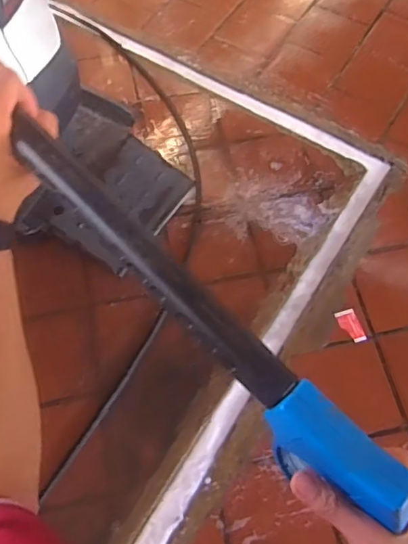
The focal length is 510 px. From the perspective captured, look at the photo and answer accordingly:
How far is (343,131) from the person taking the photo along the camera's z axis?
2183 mm

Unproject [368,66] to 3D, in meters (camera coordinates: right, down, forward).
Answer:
(0.730, -0.910, 2.262)

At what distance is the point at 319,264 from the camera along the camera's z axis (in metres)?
1.90

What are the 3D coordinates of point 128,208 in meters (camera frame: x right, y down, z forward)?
(-0.285, -0.241, 1.963)

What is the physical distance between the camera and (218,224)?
77.03 inches

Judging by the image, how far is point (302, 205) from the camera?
78.88 inches

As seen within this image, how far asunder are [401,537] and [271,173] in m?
1.84

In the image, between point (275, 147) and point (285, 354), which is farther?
point (275, 147)

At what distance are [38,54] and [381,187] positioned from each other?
1380 mm

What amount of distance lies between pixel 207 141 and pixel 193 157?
9.6 centimetres

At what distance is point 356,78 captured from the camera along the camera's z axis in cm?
225.3

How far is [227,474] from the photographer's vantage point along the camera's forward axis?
1565 millimetres

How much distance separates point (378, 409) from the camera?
1750 mm

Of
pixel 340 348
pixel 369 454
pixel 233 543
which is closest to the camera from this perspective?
pixel 369 454

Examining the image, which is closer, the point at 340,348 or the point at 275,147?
the point at 340,348

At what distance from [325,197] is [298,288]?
1.424ft

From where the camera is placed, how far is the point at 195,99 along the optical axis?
2.27m

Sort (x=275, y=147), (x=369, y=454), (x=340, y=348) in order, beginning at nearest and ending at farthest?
(x=369, y=454) → (x=340, y=348) → (x=275, y=147)

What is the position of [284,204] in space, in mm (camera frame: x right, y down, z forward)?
(317, -264, 2001)

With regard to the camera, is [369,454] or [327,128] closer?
[369,454]

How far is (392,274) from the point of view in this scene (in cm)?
201.5

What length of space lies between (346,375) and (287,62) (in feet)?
5.17

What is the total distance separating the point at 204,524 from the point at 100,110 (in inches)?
62.58
